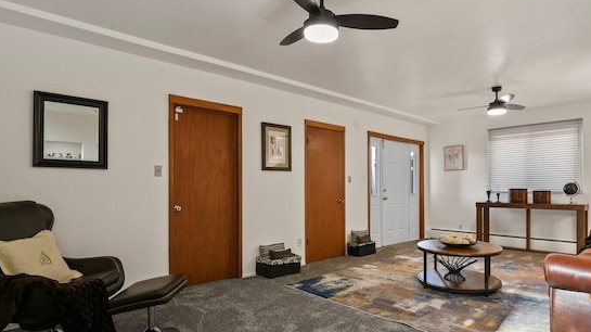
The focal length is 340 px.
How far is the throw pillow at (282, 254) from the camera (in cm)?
441.4
